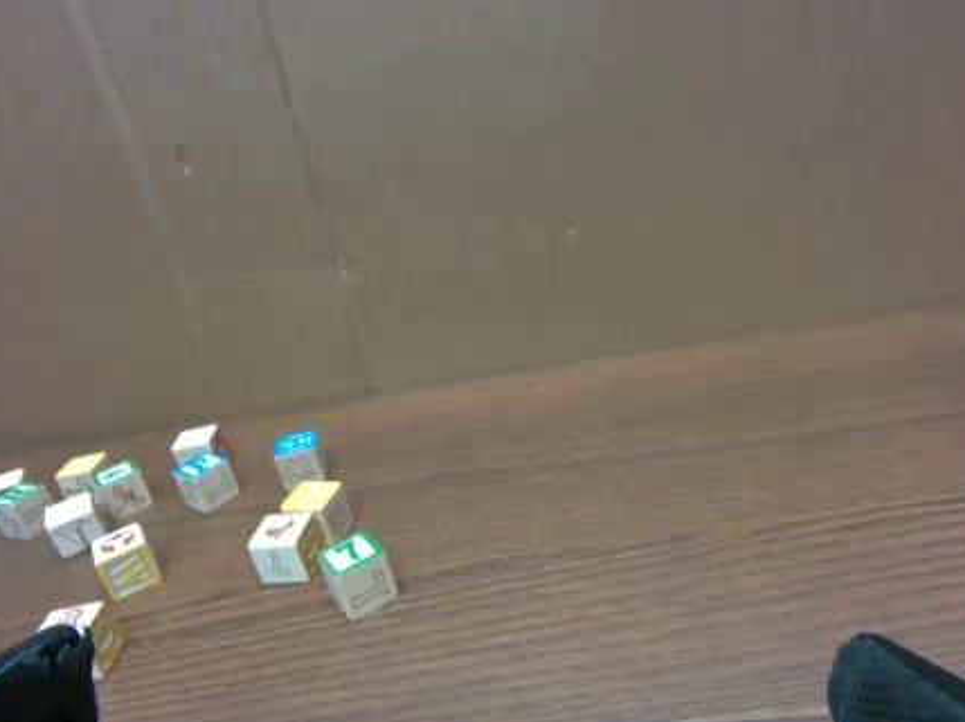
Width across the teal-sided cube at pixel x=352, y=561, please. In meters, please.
0.033

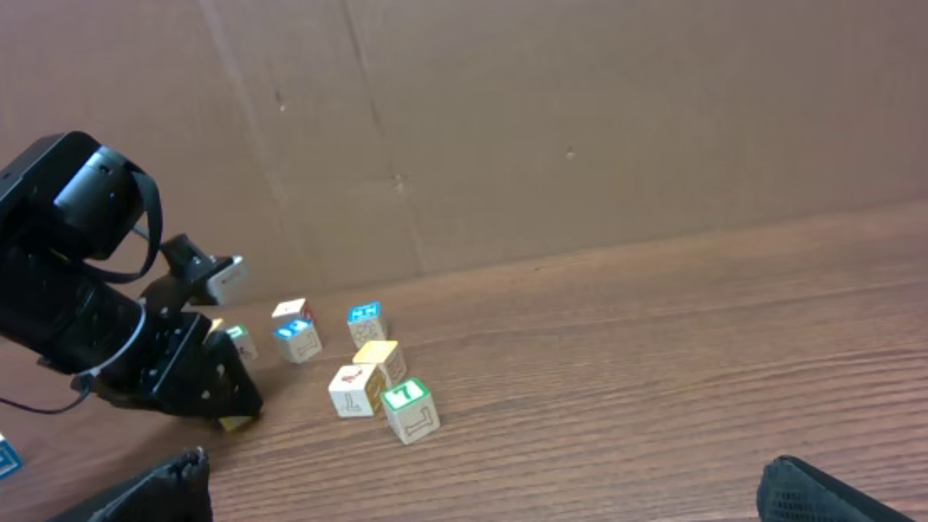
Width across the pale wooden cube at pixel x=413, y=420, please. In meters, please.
0.033

